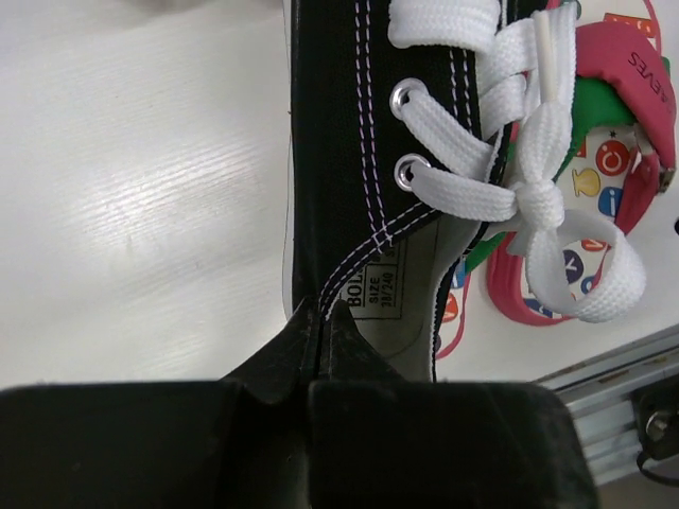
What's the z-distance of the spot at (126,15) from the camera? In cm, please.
about 27.8 centimetres
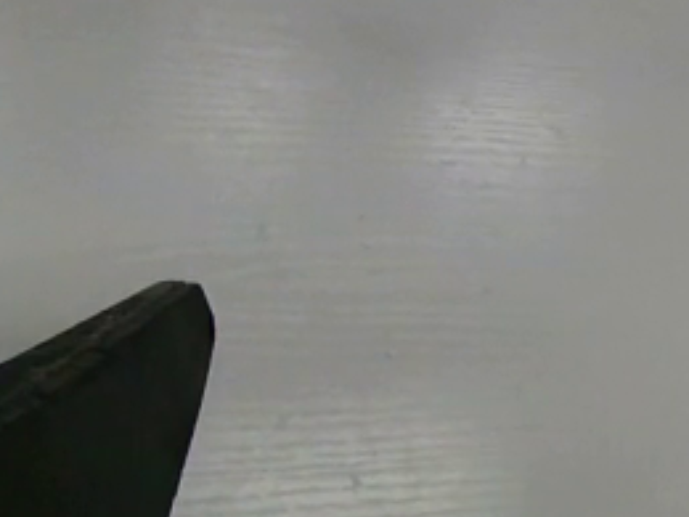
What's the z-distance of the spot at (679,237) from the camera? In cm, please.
about 36.1 centimetres
